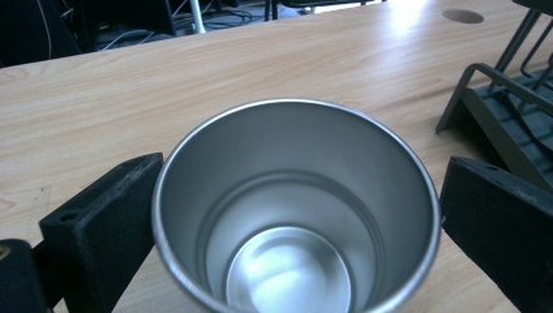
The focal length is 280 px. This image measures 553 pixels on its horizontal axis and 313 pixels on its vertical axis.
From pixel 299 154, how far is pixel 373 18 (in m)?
0.33

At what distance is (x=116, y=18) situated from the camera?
1.54 m

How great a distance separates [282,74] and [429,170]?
0.15 m

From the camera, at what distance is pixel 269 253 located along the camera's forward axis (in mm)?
121

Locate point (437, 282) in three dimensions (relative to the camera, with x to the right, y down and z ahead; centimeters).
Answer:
(8.1, 6.3, 13.9)

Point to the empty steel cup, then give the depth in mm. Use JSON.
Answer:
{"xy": [294, 215], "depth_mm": 121}

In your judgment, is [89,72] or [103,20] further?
[103,20]

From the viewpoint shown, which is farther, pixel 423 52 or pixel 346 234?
pixel 423 52

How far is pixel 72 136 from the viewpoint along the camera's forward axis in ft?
0.71

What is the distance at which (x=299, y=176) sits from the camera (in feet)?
0.36

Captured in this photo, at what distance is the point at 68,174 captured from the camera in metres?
0.19

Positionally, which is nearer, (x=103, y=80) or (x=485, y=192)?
(x=485, y=192)

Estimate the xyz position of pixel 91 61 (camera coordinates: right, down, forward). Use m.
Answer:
(-0.192, -0.099, 0.294)

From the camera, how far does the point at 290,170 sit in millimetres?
109

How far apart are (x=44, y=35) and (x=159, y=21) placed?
20.45 inches

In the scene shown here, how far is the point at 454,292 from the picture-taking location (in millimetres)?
136

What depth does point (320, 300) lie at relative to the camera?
0.353ft

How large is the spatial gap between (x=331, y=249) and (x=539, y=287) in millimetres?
68
